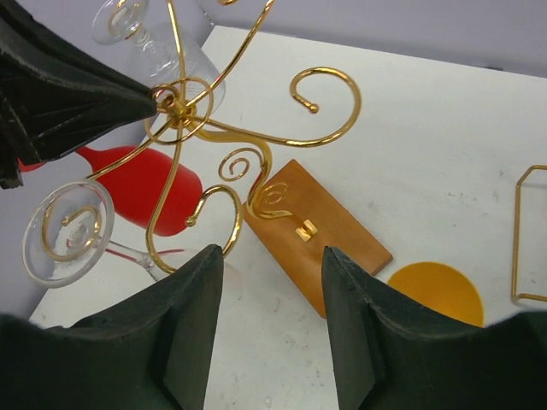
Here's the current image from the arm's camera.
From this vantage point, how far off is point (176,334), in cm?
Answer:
8.1 centimeters
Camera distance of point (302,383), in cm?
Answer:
46.8 centimeters
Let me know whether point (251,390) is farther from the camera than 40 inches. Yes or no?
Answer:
no
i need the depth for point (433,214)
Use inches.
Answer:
19.1 inches
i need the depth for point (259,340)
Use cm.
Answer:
51.0 centimeters
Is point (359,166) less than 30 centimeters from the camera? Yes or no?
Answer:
no
